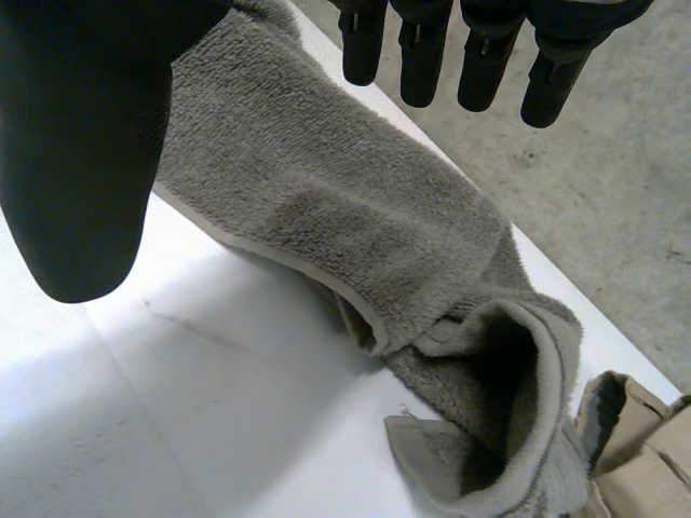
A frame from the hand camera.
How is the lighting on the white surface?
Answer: Bright, with soft shadows
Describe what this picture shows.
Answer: A rumpled grey towel lies on a white surface above a concrete floor, with black robot fingers at the top and tan fabric in the lower right corner.
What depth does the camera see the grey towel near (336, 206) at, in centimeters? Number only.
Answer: 24.8
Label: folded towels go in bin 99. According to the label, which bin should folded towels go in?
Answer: Folded towels should go in bin 99.
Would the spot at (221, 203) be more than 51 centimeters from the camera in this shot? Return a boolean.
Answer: false
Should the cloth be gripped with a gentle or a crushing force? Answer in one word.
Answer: Gentle
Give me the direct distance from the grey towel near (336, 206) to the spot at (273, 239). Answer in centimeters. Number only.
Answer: 4.8
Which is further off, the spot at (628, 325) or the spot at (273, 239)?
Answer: spot at (628, 325)
